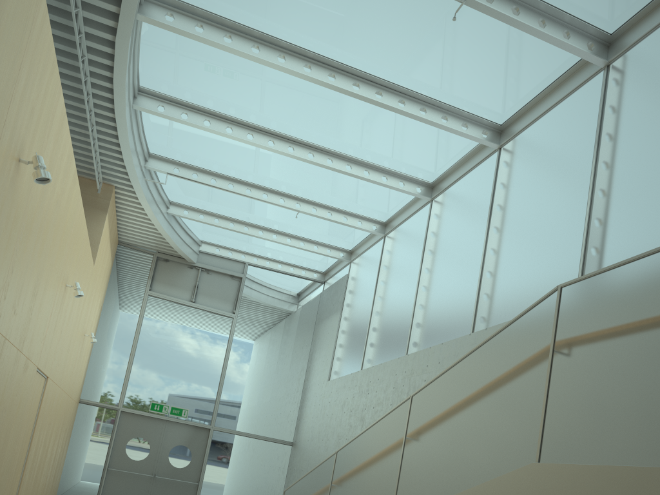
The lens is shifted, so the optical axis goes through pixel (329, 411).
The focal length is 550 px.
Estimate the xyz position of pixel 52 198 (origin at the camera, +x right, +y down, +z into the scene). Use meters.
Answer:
(-2.54, -1.95, 5.01)

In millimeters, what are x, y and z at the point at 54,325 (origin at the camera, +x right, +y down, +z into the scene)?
(-3302, -1034, 6562)

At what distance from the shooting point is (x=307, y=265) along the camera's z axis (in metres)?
13.1

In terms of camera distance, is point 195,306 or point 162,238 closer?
point 162,238

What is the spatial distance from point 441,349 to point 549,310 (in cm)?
422

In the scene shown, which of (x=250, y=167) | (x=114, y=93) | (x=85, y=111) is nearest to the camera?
(x=114, y=93)

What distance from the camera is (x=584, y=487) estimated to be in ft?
8.45

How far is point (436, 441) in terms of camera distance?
3.94 meters

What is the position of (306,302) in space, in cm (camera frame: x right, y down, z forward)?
(-57, -264, 1329)

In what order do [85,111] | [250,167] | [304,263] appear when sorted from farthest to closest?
[304,263] → [250,167] → [85,111]

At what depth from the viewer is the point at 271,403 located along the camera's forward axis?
12824 mm

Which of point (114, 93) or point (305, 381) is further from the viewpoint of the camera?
point (305, 381)

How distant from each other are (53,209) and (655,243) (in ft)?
17.5

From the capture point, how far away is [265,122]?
7.55m

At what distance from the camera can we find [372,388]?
9.21 m

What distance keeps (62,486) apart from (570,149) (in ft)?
34.7

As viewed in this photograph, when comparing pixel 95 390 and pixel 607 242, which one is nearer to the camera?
pixel 607 242

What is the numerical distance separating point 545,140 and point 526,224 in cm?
98

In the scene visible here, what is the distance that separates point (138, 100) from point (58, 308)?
118 inches

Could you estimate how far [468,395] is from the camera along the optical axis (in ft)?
12.1

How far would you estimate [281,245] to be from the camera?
39.5ft

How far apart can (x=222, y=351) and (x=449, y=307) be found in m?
6.51

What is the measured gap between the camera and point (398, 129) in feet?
24.1
